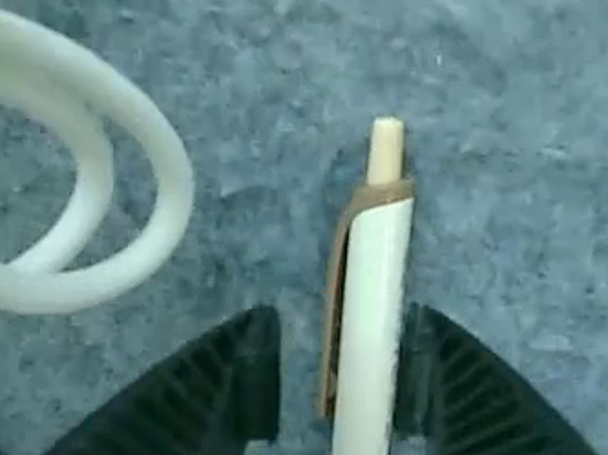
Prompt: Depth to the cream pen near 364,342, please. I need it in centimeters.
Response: The cream pen near 364,342 sits about 14.7 cm away.

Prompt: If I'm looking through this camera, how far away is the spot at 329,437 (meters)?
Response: That's 0.163 m.

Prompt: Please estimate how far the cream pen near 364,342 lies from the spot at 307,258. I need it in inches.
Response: Somewhere around 0.8 in.

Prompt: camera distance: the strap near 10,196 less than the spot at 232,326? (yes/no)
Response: no

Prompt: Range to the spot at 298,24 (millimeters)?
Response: Approximately 143 mm.

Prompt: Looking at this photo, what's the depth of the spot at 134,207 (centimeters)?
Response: 15.8 cm or so.

